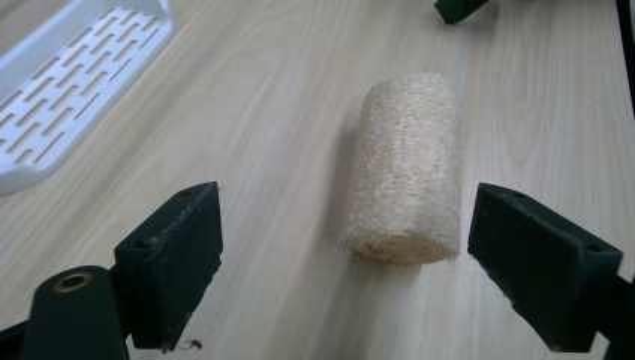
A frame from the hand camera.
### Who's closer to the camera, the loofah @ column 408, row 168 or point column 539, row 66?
The loofah @ column 408, row 168 is nearer the lens.

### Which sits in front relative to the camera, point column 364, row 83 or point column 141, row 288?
Closer: point column 141, row 288

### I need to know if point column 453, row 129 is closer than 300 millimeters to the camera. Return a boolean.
true

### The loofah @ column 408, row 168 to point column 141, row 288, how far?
97 millimeters

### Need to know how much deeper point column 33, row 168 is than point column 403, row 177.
41 millimeters, approximately.

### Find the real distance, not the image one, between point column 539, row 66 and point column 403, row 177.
Looks like 173 millimeters.

